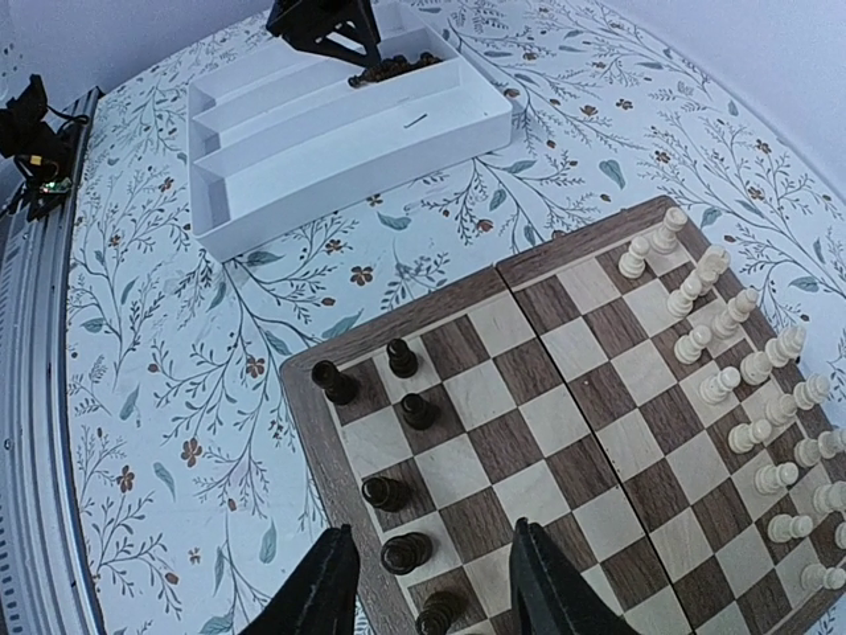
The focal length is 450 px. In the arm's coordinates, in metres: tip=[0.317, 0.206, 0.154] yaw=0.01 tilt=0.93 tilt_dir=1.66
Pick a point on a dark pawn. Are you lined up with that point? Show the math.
Dark pawn: at (406, 552)
Going straight down, the gripper lands at: (457, 538)
Gap right in the image ≈ -0.017 m
Gap up in the image ≈ -0.005 m
Image right, in the arm's axes = (cos(yaw), sin(yaw)) = (cos(0.01), sin(0.01)) = (1.000, 0.010)
Image up, in the arm's axes = (-sin(yaw), cos(yaw)) = (-0.010, 1.000)
Move = gap right × image right + gap up × image up = -0.017 × (1.000, 0.010) + (-0.005) × (-0.010, 1.000) = (-0.017, -0.005) m
Target = tip + move = (0.317, 0.206) + (-0.017, -0.005) = (0.300, 0.201) m
Distance to move = √((-0.017)² + (-0.005)²) = 0.018 m
Lined up (within 0.02 m)? 0.018 < 0.02, so yes
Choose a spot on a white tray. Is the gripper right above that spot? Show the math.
White tray: at (288, 144)
Going straight down, the gripper lands at: (457, 538)
Gap right in the image ≈ -0.139 m
Gap up in the image ≈ 0.317 m
Image right, in the arm's axes = (cos(yaw), sin(yaw)) = (cos(0.01), sin(0.01)) = (1.000, 0.010)
Image up, in the arm's axes = (-sin(yaw), cos(yaw)) = (-0.010, 1.000)
Move = gap right × image right + gap up × image up = -0.139 × (1.000, 0.010) + 0.317 × (-0.010, 1.000) = (-0.142, 0.316) m
Target = tip + move = (0.317, 0.206) + (-0.142, 0.316) = (0.175, 0.522) m
Distance to move = √((-0.142)² + 0.316²) = 0.346 m
Lined up (within 0.02 m)? 0.346 ≥ 0.02, so no
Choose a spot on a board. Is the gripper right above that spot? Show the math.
Board: at (574, 426)
Going straight down, the gripper lands at: (457, 538)
Gap right in the image ≈ 0.063 m
Gap up in the image ≈ 0.052 m
Image right, in the arm's axes = (cos(yaw), sin(yaw)) = (cos(0.01), sin(0.01)) = (1.000, 0.010)
Image up, in the arm's axes = (-sin(yaw), cos(yaw)) = (-0.010, 1.000)
Move = gap right × image right + gap up × image up = 0.063 × (1.000, 0.010) + 0.052 × (-0.010, 1.000) = (0.062, 0.053) m
Target = tip + move = (0.317, 0.206) + (0.062, 0.053) = (0.379, 0.259) m
Distance to move = √(0.062² + 0.053²) = 0.082 m
Lined up (within 0.02 m)? 0.082 ≥ 0.02, so no
